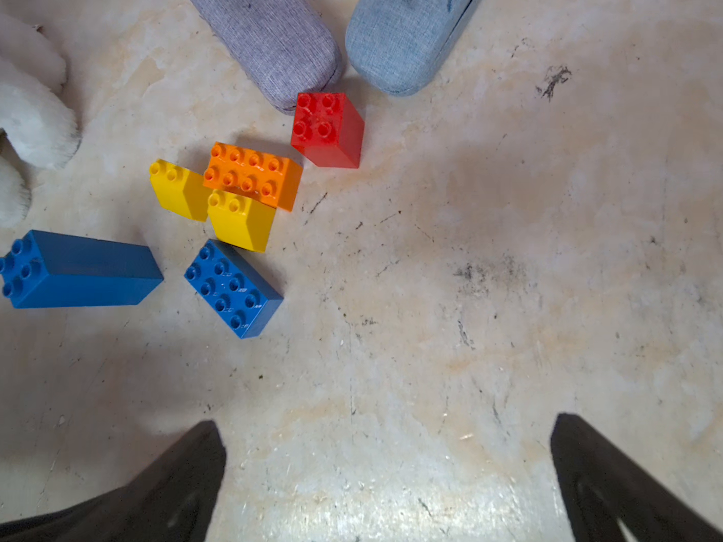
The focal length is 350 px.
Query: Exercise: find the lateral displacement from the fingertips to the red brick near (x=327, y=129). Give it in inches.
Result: 1.4 inches left
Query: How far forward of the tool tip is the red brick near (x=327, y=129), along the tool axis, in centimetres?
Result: 15.4 centimetres
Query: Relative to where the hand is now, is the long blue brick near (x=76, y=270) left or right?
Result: left
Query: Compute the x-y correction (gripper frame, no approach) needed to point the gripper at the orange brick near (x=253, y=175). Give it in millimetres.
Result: 93 millimetres left, then 24 millimetres up
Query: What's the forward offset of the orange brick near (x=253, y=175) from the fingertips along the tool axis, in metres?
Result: 0.176 metres
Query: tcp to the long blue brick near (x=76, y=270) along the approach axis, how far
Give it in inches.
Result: 4.9 inches
